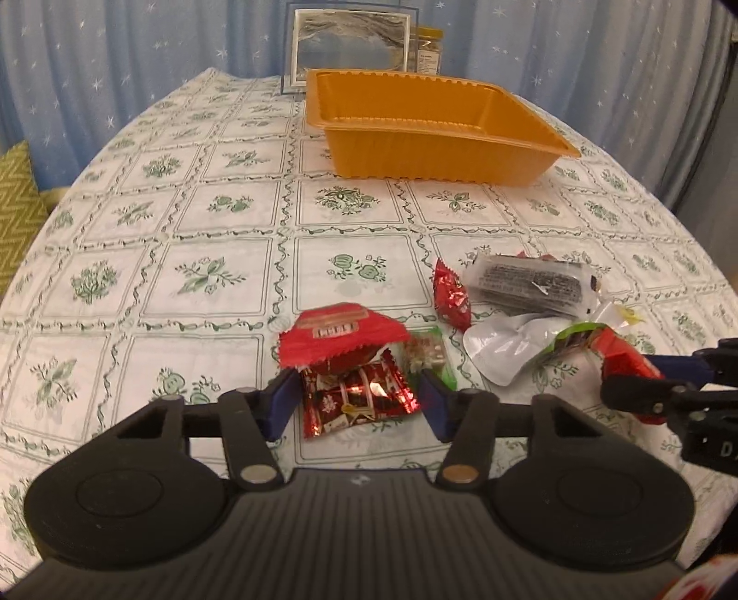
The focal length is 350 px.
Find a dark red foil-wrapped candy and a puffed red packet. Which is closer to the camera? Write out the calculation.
Dark red foil-wrapped candy: pixel (372, 392), depth ≈ 15.4 cm
Puffed red packet: pixel (449, 294), depth ≈ 19.4 cm
Compare the depths: 15.4 < 19.4
Answer: dark red foil-wrapped candy
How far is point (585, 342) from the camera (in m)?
0.181
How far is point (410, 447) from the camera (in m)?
0.149
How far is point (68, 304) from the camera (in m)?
0.185
